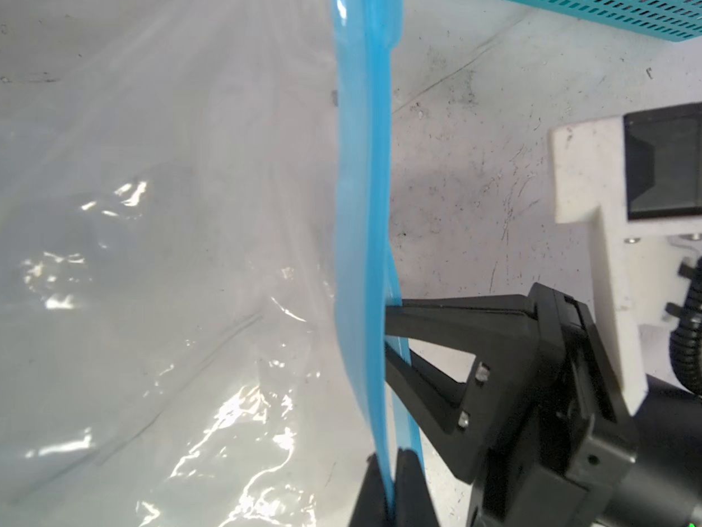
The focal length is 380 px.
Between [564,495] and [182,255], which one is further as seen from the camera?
[182,255]

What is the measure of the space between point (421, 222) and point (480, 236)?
47 millimetres

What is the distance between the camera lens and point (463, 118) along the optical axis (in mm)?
259

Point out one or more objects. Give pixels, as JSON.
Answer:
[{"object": "zipper", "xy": [362, 160]}]

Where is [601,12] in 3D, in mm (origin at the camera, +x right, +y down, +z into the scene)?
(201, -189, 278)

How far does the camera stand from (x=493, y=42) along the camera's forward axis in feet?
0.888

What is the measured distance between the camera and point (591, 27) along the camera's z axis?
0.993ft

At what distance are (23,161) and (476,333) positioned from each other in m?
0.211

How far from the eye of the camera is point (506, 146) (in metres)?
0.268

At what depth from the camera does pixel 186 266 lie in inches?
8.09

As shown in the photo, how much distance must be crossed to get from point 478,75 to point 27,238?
0.274 metres

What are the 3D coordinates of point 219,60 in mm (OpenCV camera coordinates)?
(-70, -103, 216)

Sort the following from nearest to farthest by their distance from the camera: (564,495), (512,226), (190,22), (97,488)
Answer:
1. (564,495)
2. (97,488)
3. (190,22)
4. (512,226)

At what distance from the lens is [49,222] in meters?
0.191

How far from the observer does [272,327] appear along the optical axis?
0.215 meters

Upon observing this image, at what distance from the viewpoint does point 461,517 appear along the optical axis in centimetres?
23.9

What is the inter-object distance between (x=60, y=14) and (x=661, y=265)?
278mm

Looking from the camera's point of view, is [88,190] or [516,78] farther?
[516,78]
